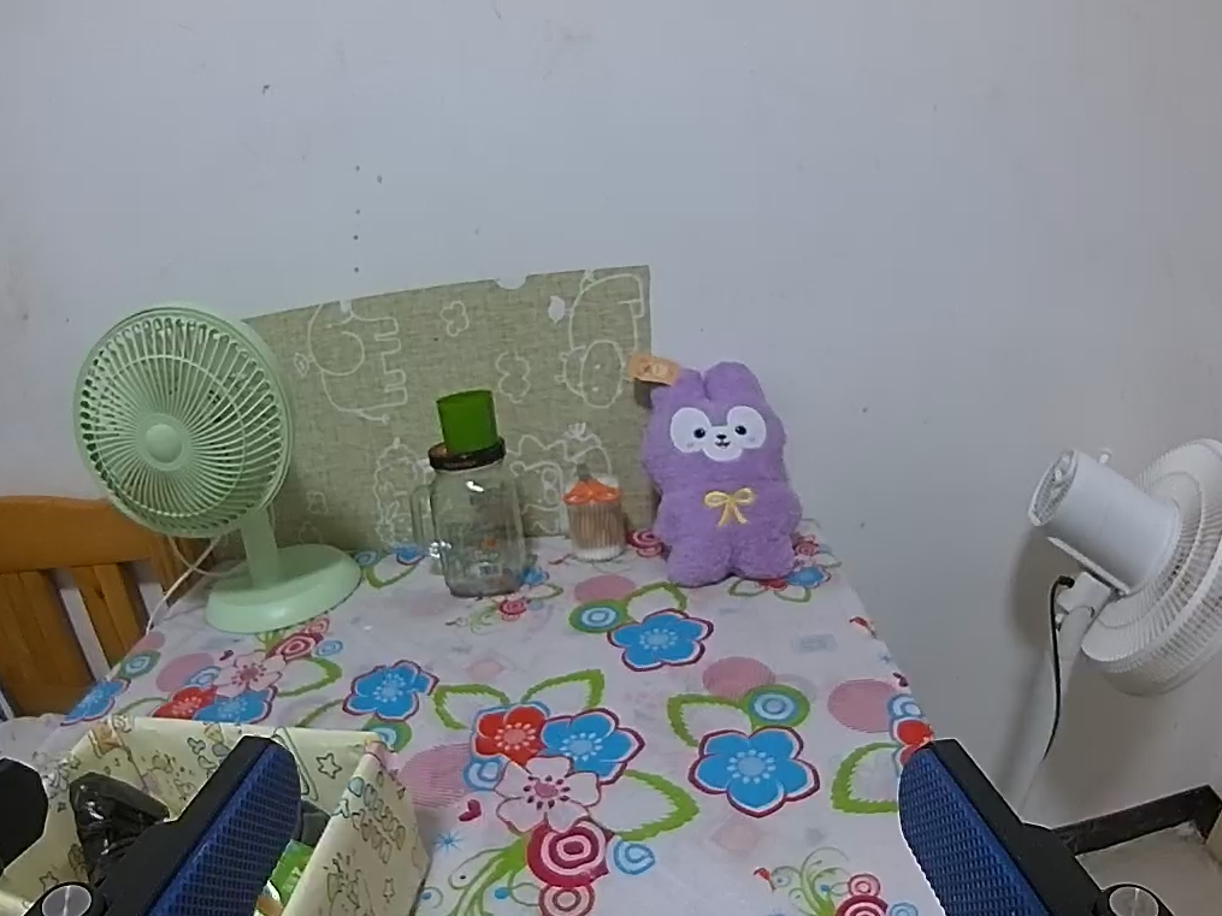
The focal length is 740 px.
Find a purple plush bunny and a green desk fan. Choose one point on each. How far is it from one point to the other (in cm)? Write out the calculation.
Purple plush bunny: pixel (713, 442), depth: about 68.5 cm
Green desk fan: pixel (178, 399), depth: about 54.2 cm
Difference in the image plane: about 45.8 cm
Depth difference = 68.5 - 54.2 = 14.3 cm
Distance = sqrt(difference in the image plane^2 + depth difference^2) = sqrt(45.8^2 + 14.3^2) = 48.0 cm
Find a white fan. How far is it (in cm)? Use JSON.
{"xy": [1175, 550], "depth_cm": 58.7}
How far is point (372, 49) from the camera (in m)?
0.626
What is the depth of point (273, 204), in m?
0.691
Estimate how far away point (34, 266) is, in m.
0.703
